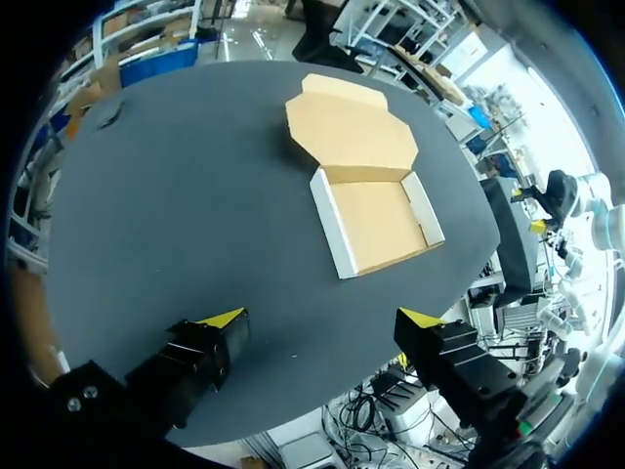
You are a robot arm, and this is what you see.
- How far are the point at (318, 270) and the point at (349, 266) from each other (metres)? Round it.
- 0.04 metres
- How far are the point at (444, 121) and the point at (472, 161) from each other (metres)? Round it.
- 0.83 metres
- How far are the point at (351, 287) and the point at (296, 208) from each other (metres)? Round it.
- 0.13 metres
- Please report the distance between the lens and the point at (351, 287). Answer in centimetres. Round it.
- 27 centimetres
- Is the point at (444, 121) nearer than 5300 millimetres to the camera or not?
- Yes
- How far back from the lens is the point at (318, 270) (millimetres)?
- 258 millimetres
